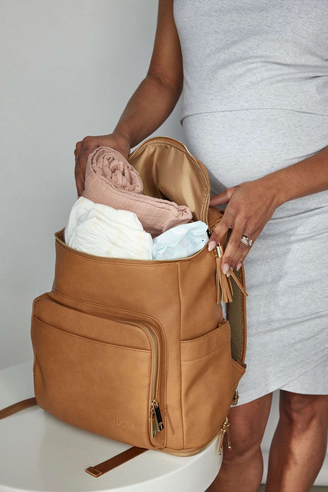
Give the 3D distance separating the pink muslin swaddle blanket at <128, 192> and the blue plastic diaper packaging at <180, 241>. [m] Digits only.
0.12

